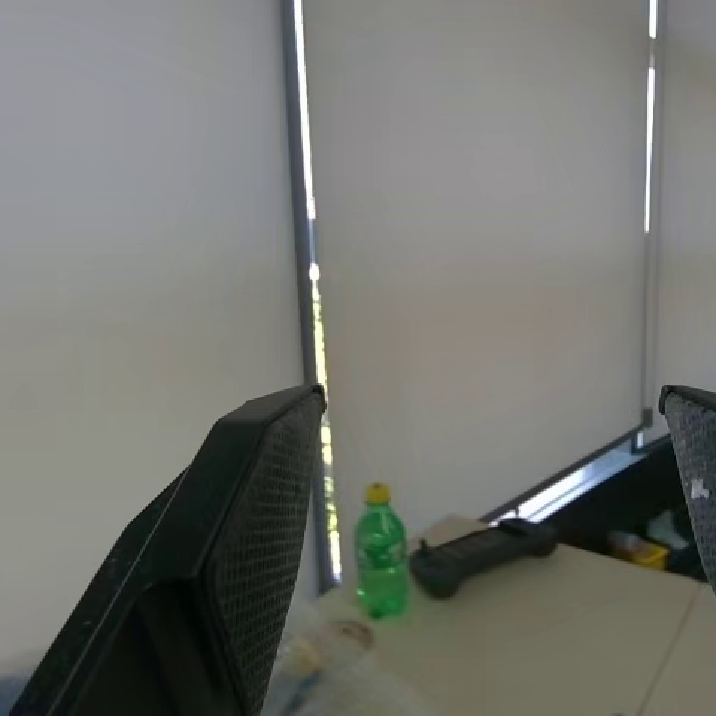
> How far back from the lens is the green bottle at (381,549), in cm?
68.5 centimeters.
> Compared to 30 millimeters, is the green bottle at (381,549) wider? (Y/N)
Y.
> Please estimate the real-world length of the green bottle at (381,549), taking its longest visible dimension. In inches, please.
6.2 inches.
